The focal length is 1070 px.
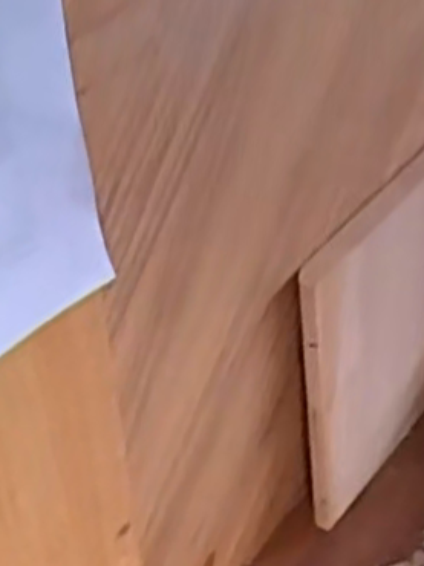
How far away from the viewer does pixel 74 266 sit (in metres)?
0.395

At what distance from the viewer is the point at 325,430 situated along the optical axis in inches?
24.30

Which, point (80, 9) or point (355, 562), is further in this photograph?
point (355, 562)

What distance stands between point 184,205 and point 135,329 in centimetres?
5.6

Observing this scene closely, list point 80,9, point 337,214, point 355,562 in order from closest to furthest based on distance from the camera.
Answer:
point 80,9, point 337,214, point 355,562

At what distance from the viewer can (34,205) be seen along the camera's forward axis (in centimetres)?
37.0

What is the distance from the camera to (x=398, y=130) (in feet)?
2.090

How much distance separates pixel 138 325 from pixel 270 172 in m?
0.094

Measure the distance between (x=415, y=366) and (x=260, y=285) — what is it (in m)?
0.244

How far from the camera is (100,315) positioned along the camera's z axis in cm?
42.3

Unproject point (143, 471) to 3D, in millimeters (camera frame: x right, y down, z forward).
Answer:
(-32, 89, 502)

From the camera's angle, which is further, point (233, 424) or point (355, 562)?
point (355, 562)

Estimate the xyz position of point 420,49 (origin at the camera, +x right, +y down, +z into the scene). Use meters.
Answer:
(0.122, -0.136, 0.632)

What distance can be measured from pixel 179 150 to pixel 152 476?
0.562 feet

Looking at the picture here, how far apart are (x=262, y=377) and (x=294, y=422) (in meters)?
0.065

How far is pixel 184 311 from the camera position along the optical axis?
1.605ft

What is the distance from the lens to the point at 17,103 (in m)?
0.342

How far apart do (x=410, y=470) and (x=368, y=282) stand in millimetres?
162

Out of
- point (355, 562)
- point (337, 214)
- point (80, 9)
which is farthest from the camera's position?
point (355, 562)

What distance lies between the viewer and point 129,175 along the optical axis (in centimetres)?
41.0

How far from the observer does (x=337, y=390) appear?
61.0 centimetres

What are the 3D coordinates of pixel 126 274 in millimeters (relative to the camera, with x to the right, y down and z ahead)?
(-33, -3, 430)
